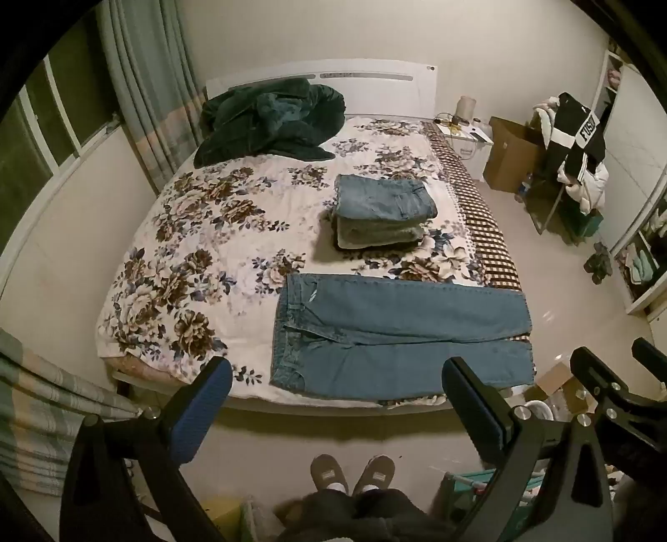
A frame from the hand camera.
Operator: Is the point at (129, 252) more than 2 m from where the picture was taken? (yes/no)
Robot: no
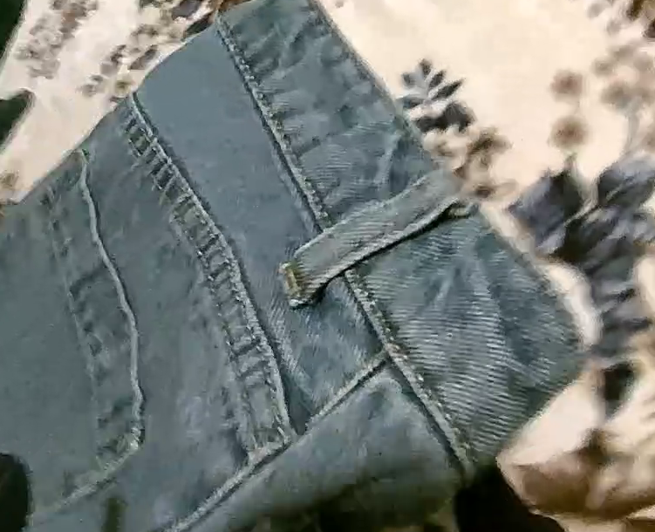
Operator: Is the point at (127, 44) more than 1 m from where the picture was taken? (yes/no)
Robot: no
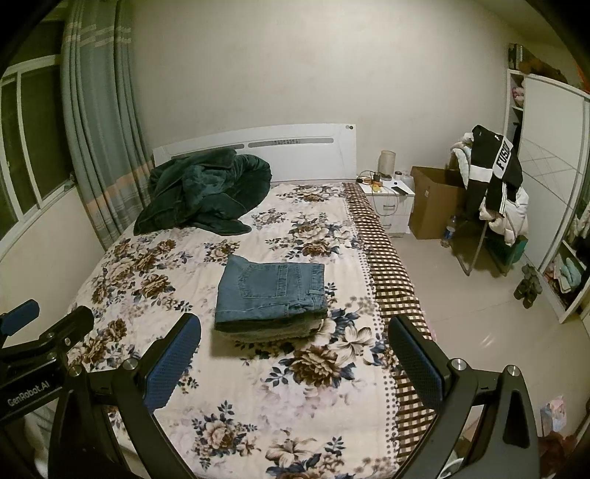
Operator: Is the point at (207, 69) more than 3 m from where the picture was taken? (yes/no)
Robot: no
